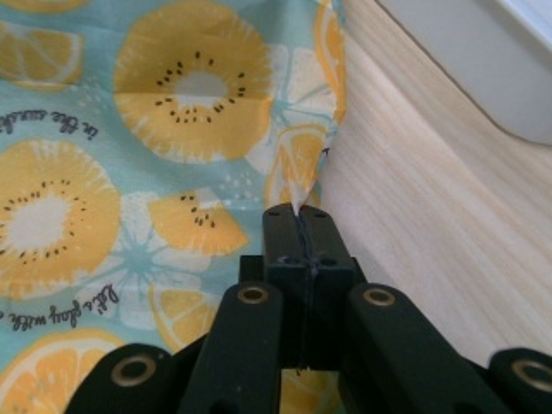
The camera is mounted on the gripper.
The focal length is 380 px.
- closer to camera: the surface at (428,276) or the surface at (175,328)?
= surface at (175,328)
- Which of the two, the surface at (328,237) or the surface at (490,216), is further from the camera?
= surface at (490,216)
- does the cloth @ (66,173) exceed 280 mm in distance from the camera
Answer yes or no.
= No.
